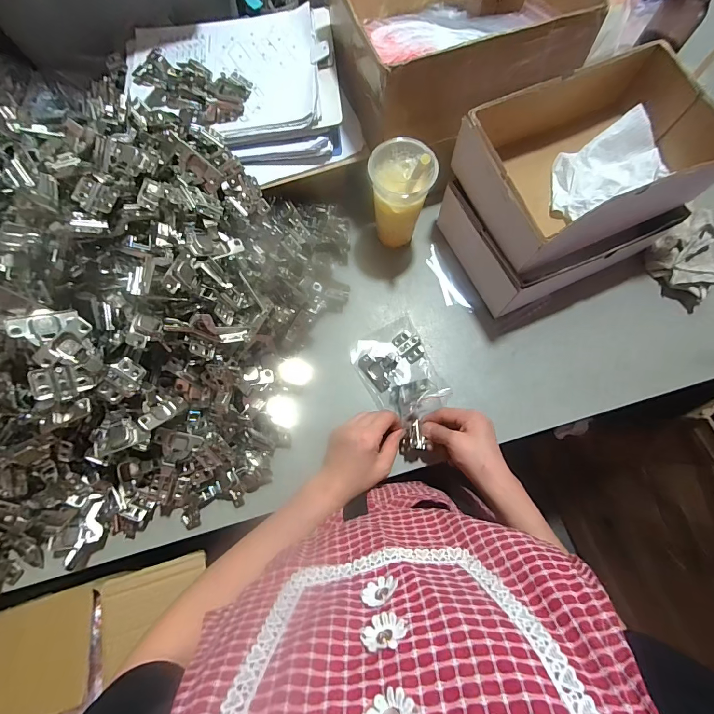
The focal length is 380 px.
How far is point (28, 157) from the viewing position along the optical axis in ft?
1.40

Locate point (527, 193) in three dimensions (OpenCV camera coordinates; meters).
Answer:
(0.259, -0.248, 0.554)

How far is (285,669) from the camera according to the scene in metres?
0.22

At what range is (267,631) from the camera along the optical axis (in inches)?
9.70

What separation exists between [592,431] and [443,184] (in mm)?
780

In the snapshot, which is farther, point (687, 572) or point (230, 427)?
point (687, 572)

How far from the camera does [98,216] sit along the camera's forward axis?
0.43m

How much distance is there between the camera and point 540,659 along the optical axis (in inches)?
8.11

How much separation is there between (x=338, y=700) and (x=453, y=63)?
0.61 meters

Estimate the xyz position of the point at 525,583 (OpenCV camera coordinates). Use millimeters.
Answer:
(118, 158, 263)

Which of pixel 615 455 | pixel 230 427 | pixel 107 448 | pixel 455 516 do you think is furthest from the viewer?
pixel 615 455

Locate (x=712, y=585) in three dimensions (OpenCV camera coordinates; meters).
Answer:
(0.685, 0.438, 0.708)

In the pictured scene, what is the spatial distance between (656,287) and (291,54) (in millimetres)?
686

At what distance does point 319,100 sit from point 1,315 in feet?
1.52

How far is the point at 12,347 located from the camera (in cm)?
41.5

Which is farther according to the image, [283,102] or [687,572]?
[687,572]

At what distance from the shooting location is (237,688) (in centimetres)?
21.2

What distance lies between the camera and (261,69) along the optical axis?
0.56 metres

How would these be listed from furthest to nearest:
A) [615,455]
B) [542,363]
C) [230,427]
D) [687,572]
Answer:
[615,455]
[687,572]
[542,363]
[230,427]

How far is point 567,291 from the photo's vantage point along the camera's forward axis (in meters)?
0.60

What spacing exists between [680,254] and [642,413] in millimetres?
374

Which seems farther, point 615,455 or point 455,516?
point 615,455

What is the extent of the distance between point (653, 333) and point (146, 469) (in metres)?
0.78
